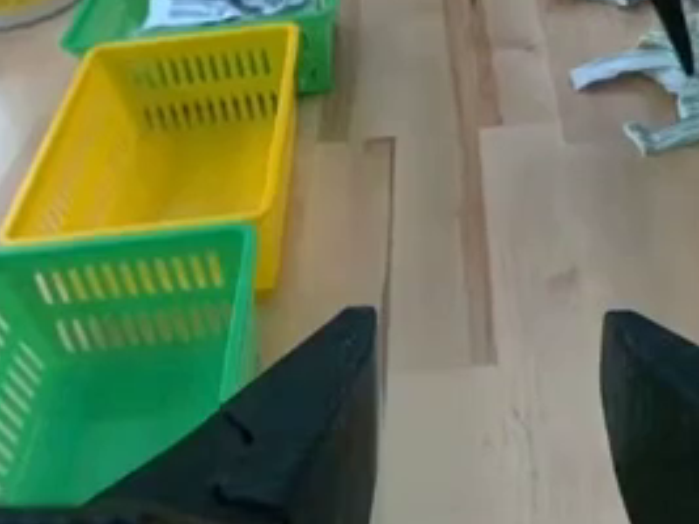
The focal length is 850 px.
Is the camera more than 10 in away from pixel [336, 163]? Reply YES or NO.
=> YES
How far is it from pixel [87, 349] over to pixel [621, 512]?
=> 223 mm
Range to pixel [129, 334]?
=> 364 mm
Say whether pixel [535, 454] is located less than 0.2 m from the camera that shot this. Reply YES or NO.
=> NO
